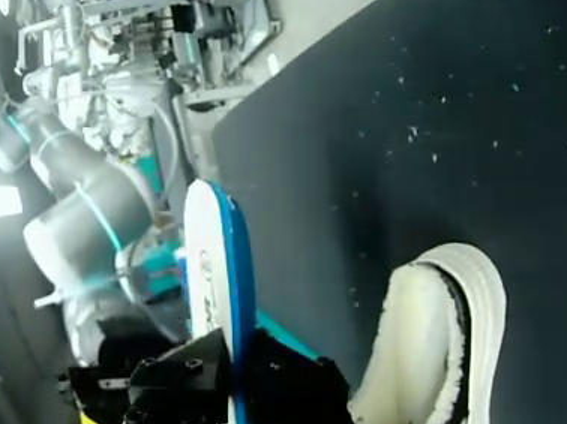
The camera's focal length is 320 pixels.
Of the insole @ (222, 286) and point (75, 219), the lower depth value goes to the insole @ (222, 286).
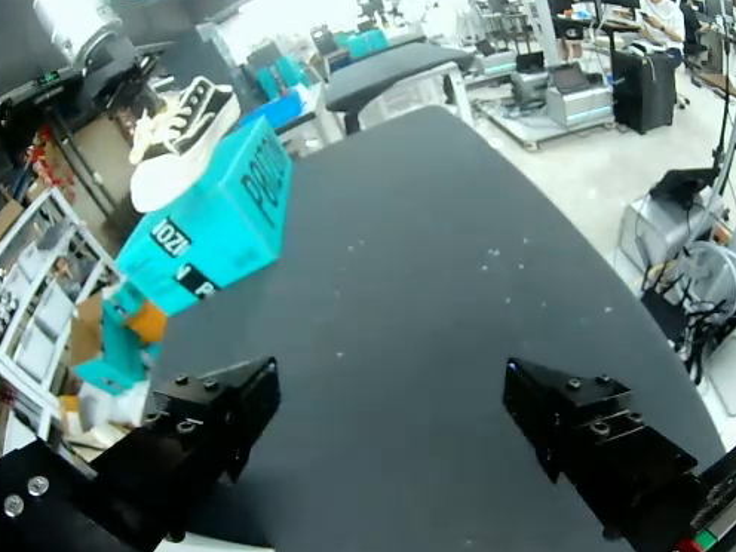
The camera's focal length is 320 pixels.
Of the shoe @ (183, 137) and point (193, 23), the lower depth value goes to the shoe @ (183, 137).
